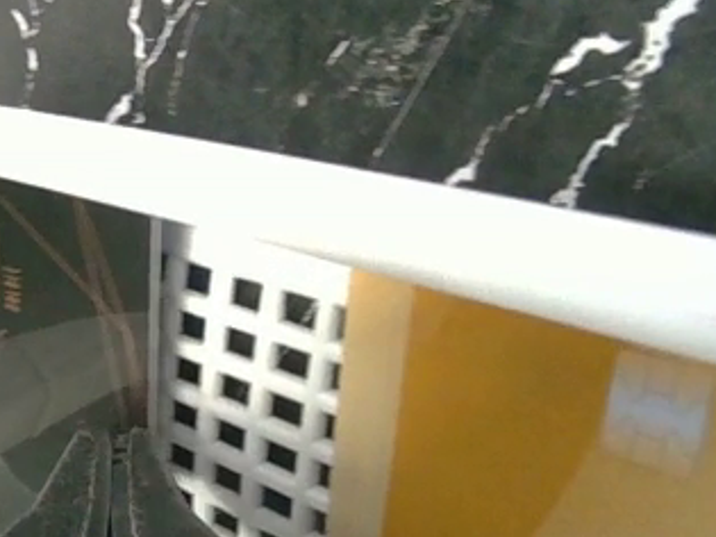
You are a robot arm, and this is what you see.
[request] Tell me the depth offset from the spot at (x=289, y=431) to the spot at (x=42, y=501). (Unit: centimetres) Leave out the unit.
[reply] -4
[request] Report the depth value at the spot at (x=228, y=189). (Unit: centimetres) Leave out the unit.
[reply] 10
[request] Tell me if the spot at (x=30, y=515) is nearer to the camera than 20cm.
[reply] Yes.
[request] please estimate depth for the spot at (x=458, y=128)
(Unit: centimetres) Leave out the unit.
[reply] 13
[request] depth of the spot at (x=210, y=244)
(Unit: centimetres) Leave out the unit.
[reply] 14
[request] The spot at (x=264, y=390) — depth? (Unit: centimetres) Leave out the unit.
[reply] 14
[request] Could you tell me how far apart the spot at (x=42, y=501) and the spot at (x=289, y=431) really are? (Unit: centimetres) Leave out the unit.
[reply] 4
